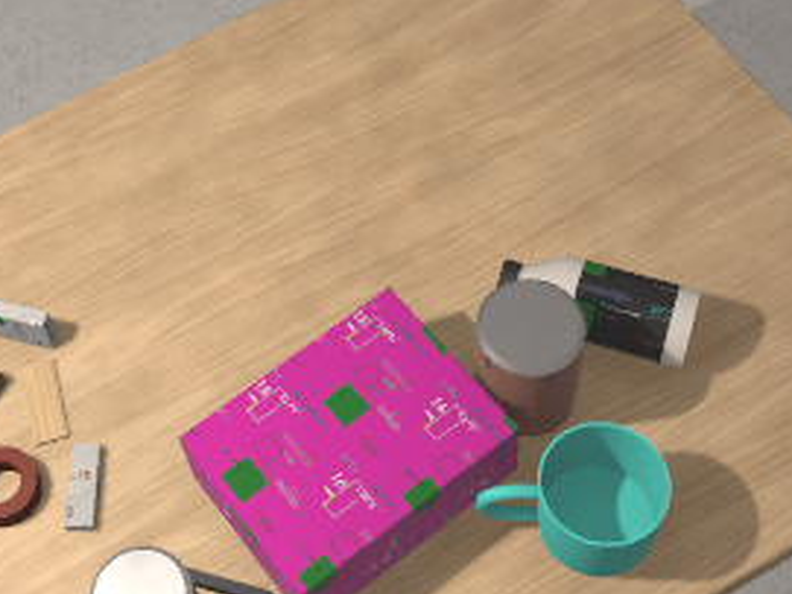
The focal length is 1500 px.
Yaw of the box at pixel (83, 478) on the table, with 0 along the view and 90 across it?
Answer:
3 deg
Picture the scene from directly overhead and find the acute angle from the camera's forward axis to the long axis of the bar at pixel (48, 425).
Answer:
14 deg
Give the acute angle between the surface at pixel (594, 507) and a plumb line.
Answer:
90 deg
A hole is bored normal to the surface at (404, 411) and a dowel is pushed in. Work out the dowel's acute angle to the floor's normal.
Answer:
0 deg
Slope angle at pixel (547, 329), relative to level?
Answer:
0 deg
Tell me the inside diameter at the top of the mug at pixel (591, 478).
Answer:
8.2 cm
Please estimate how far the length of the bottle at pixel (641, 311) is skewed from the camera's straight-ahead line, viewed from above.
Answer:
68 deg
